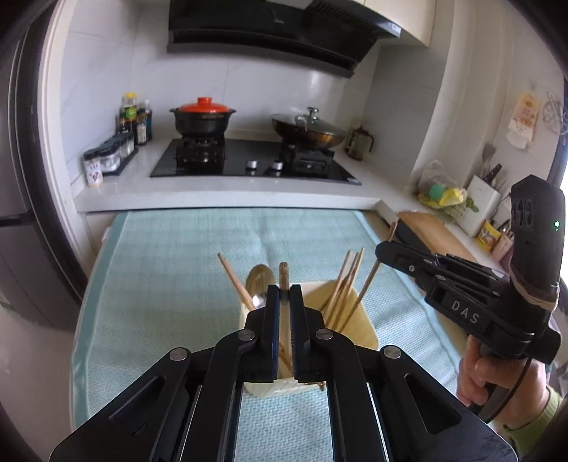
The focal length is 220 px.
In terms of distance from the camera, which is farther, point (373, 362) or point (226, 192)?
point (226, 192)

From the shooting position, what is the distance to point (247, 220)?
22.71 inches

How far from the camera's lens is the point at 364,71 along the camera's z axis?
2.973 feet

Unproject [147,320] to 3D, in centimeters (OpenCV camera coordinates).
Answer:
(-23.3, 14.8, 30.9)

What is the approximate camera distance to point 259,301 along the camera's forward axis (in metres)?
0.252

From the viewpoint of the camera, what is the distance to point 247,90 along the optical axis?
874mm

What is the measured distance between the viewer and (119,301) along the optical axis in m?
0.316

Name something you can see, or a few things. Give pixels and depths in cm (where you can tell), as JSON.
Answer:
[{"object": "black gas hob", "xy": [249, 160]}, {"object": "metal spoon", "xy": [259, 281], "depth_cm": 25.0}, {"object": "red-lidded pot", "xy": [202, 114], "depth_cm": 61.3}, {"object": "lidded wok", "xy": [309, 128]}, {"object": "white counter", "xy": [220, 192], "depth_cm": 56.6}, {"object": "wooden board", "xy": [433, 227], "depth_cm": 61.8}]

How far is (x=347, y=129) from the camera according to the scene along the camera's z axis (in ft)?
3.698

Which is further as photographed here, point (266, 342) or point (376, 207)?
point (376, 207)

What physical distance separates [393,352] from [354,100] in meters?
1.298

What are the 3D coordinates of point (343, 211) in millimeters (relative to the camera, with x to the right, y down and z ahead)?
(204, -80, 710)

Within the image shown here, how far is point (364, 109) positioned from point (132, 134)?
1.188 metres

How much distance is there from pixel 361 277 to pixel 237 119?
0.909 metres

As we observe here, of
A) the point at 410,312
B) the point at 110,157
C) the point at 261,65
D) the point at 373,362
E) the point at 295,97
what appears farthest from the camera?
the point at 295,97

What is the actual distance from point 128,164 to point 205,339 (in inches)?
26.55

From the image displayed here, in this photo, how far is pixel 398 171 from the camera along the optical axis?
88.8 cm

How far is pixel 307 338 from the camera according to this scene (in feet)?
0.257
